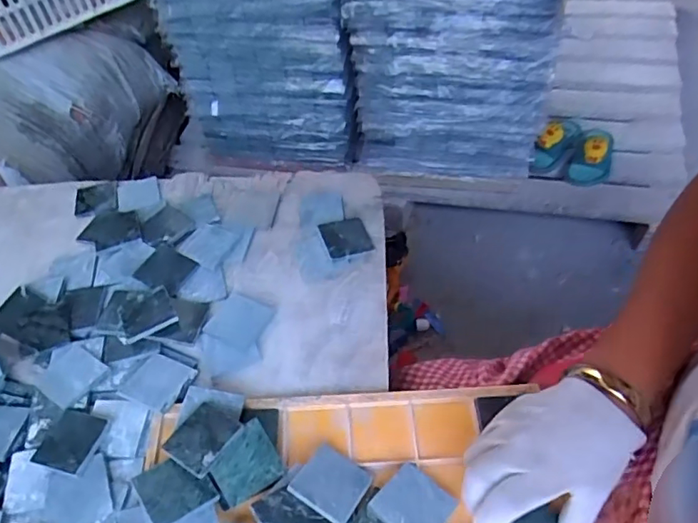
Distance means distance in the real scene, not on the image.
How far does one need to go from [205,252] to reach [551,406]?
1.179 feet

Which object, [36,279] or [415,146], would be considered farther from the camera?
[415,146]

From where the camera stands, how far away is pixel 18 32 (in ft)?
3.17

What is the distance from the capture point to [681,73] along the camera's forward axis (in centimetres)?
135.4

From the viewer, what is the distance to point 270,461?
41.1 cm

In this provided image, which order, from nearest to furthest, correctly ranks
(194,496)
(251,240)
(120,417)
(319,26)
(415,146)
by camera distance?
1. (194,496)
2. (120,417)
3. (251,240)
4. (319,26)
5. (415,146)

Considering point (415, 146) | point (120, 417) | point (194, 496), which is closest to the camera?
point (194, 496)

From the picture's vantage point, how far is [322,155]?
129.1 cm

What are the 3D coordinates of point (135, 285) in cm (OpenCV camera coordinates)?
(-20.9, 2.5, 53.2)

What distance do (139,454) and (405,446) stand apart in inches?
8.49

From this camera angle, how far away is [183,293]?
1.751 ft

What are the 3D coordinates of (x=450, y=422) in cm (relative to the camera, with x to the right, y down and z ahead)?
(8.4, 13.3, 44.5)

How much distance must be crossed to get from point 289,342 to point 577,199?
938mm

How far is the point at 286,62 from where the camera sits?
44.78 inches

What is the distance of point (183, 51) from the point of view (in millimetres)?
1089

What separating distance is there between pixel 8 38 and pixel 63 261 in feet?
1.98

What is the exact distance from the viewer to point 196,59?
1104mm

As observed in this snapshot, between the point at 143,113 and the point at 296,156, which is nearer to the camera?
the point at 143,113

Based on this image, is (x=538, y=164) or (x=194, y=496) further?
(x=538, y=164)

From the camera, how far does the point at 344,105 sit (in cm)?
121.1

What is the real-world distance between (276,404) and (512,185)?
3.064 ft

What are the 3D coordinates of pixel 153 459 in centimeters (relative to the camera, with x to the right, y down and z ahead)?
(-15.9, 16.0, 43.1)

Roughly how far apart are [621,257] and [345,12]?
741 millimetres
